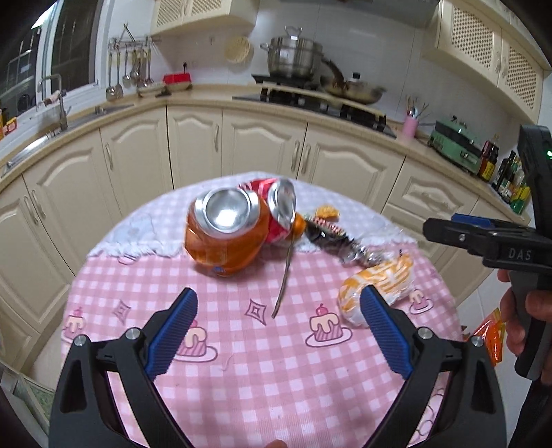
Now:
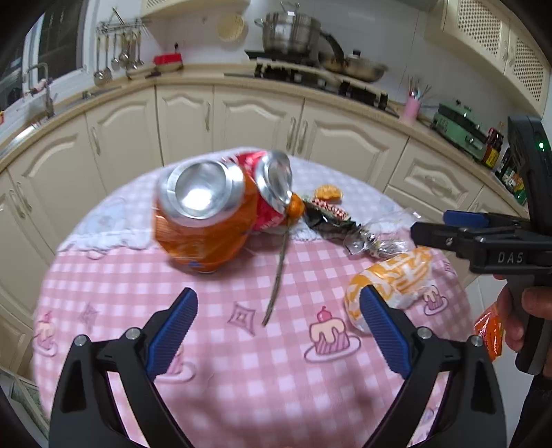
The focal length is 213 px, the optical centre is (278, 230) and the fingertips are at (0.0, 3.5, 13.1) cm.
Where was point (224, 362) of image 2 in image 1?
[241, 345]
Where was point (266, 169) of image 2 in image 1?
[276, 194]
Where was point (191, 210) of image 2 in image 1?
[221, 226]
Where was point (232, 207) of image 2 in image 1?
[250, 224]
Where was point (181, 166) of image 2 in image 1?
[211, 191]
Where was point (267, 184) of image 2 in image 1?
[276, 206]
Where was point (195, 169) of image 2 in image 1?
[222, 194]
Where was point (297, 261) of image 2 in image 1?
[300, 268]
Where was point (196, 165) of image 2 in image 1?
[223, 191]
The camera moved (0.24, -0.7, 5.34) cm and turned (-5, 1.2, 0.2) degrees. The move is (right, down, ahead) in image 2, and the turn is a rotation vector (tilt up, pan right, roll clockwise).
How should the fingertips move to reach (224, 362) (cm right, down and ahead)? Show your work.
Same point in image 1: (241, 345)
Lens distortion: too large to triangulate
Estimated depth ≈ 14.1 cm
Right of the camera ≈ -4.2 cm
Down from the camera ≈ 10.4 cm
From the fingertips = (right, down, depth) - fingertips = (-4.2, 10.4, 14.1) - (0.0, 3.5, 13.1) = (-4.2, 6.9, 1.0) cm
Would the fingertips close on that exact spot? no
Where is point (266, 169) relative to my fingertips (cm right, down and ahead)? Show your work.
Same point in image 1: (276, 194)
Lens distortion: small
Without the rotation = (276, 194) rotated by (5, -1.2, -0.2) degrees = (271, 175)
Disparity in y = 175 - 169 = 6 px, too small to triangulate
Estimated depth ≈ 18.4 cm
Right of the camera = (x - centre x) × depth / focal length = (266 - 278) × 18.4 / 213 = -1.0 cm
Down from the camera = (y - centre y) × depth / focal length = (169 - 230) × 18.4 / 213 = -5.3 cm
From the fingertips = (right, down, depth) - fingertips = (-1.0, -5.3, 18.4) - (0.0, 3.5, 13.1) = (-1.0, -8.8, 5.3) cm
Would the fingertips close on that exact spot? no
